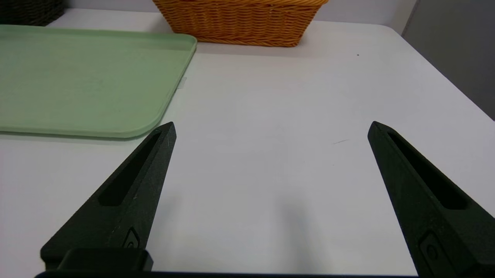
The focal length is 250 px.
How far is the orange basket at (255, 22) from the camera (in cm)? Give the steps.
Physical size ≈ 23.5 cm
Edges: (168, 23), (309, 23)
Apparent size = 309 − 168 = 141 px
Distance from the camera = focal length × physical size / apparent size = 250 × 23.5 / 141 = 41.7 cm
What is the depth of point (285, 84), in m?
0.348
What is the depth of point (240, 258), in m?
0.174
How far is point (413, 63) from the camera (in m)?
0.413
